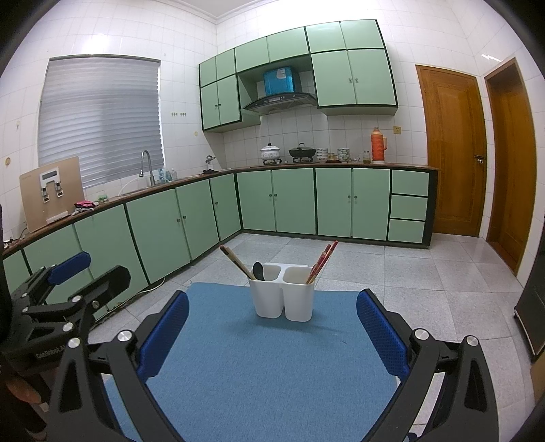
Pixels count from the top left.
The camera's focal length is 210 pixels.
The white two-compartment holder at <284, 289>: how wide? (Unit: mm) ~141 mm
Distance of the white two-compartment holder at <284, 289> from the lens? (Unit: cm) ~43.8 cm
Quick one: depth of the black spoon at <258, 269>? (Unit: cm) ~49.9 cm
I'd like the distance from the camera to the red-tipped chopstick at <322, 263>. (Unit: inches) ~15.1 in
